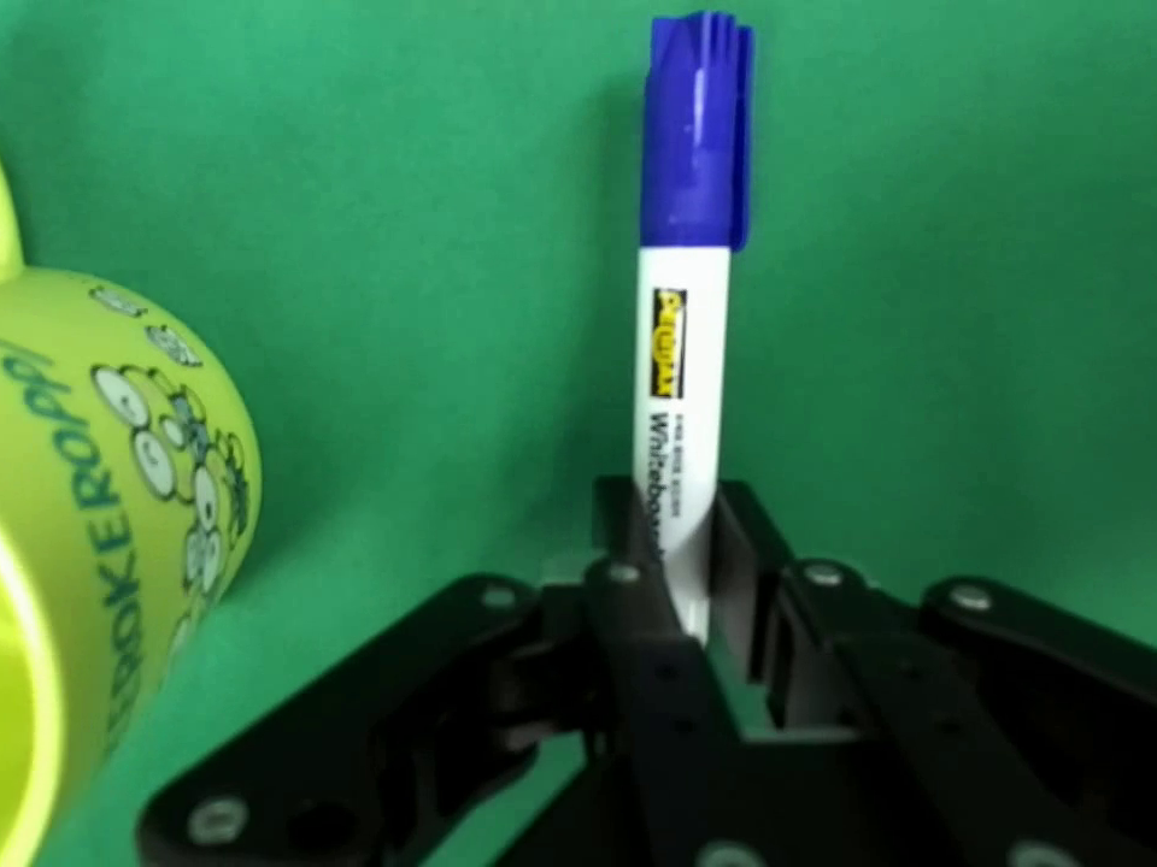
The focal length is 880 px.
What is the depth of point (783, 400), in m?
0.181
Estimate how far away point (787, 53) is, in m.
0.166
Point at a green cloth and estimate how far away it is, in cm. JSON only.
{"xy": [340, 170], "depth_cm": 16.8}
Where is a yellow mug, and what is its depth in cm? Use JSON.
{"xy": [3, 447], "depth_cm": 9.5}
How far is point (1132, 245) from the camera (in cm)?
17.7
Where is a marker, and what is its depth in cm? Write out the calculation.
Position in the image: (693, 220)
Endpoints: (637, 324), (725, 327)
Span in the image = √((725 - 637)² + (327 - 324)²) = 88 px
Real span ≈ 1.5 cm
Depth = focal length · real span / span in the image = 880 · 1.5 / 88 = 15.0 cm
